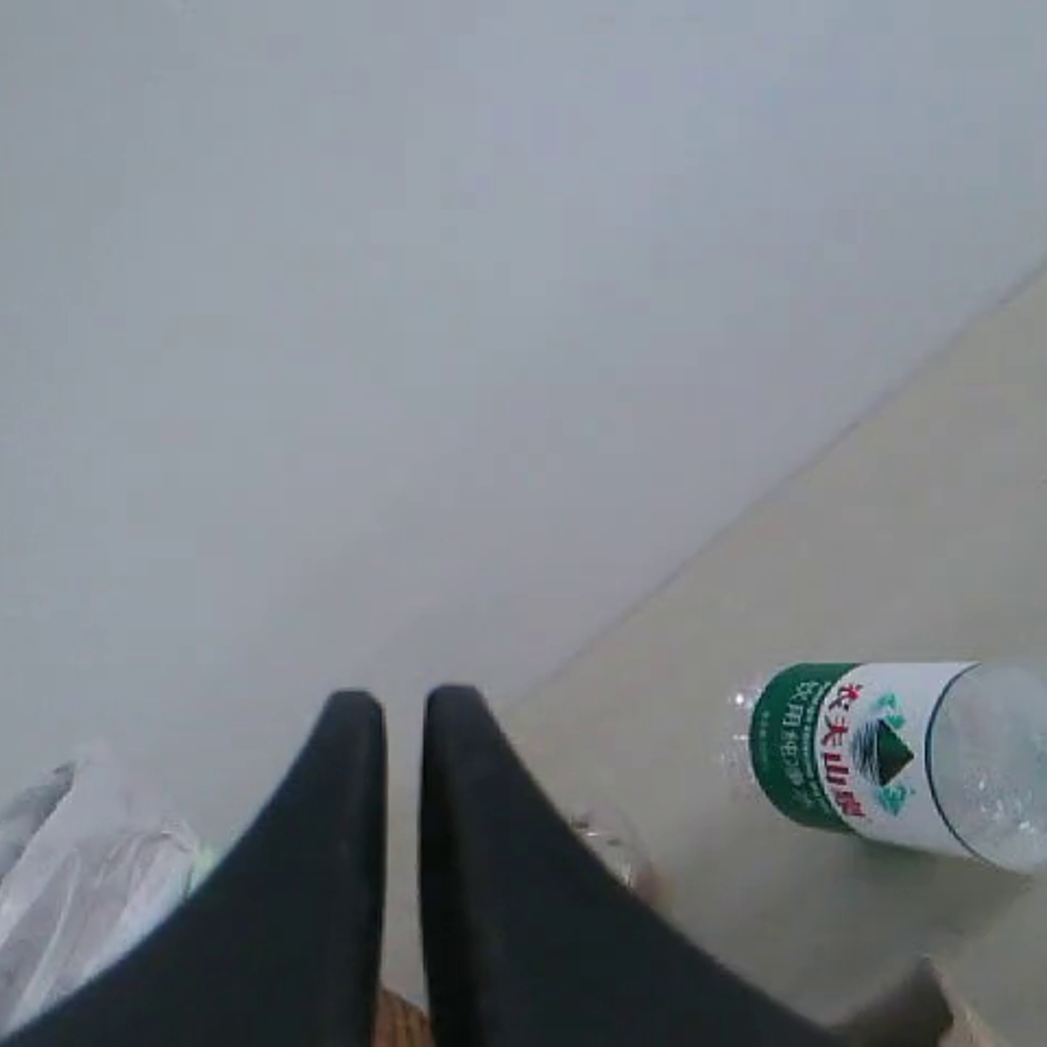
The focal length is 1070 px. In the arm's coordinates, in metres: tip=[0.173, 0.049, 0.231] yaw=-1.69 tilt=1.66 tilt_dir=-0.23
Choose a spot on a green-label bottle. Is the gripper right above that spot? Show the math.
Green-label bottle: pixel (908, 764)
Where the gripper would land: right of the image
Gap right in the image ≈ 0.025 m (measured in the arm's xy plane; from this camera angle, the point appears left of the landing spot)
Gap up in the image ≈ 0.208 m
Image right, in the arm's axes = (cos(yaw), sin(yaw)) = (cos(-1.69), sin(-1.69)) = (-0.119, -0.993)
Image up, in the arm's axes = (-sin(yaw), cos(yaw)) = (0.993, -0.119)
Move = gap right · image right + gap up · image up = 0.025 · (-0.119, -0.993) + 0.208 · (0.993, -0.119) = (0.204, -0.050) m
Target = tip + move = (0.173, 0.049) + (0.204, -0.050) = (0.377, -0.001) m
Distance to move = √(0.204² + (-0.050)²) = 0.210 m
Lined up (within 0.02 m)? 0.210 ≥ 0.02, so no
